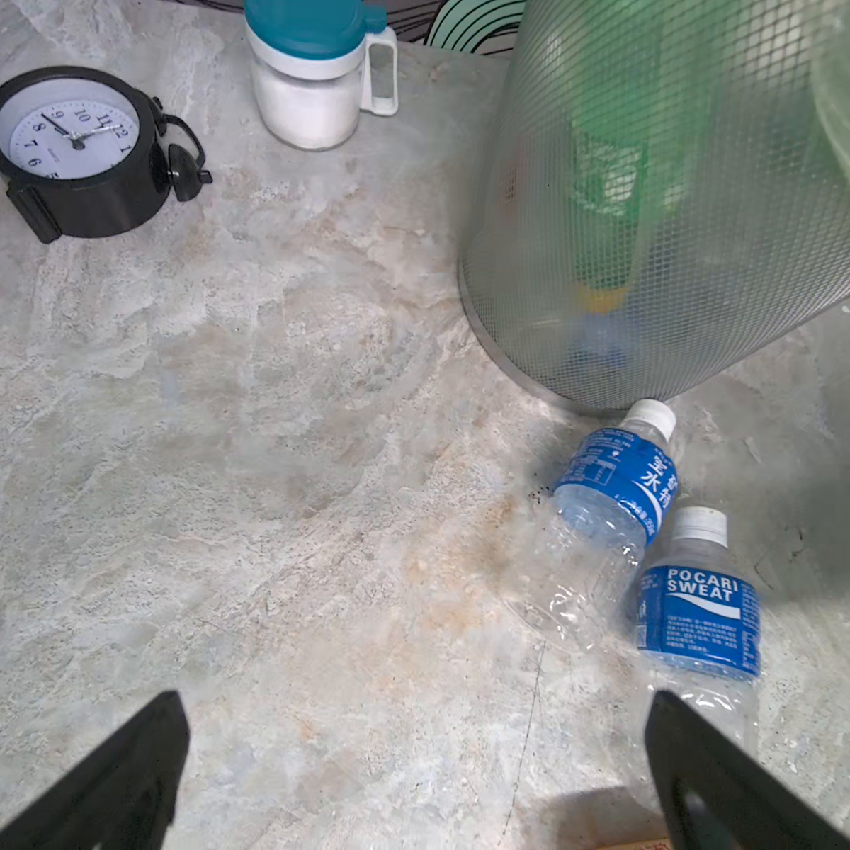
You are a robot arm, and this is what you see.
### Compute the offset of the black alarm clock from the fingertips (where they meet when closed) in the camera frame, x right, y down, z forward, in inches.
(-9.4, -9.7, 9.2)

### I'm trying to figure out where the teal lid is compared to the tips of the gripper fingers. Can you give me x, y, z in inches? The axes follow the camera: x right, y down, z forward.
(-2.9, -12.3, 9.1)

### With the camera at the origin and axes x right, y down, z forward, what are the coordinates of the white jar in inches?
(-3.1, -9.3, 13.8)

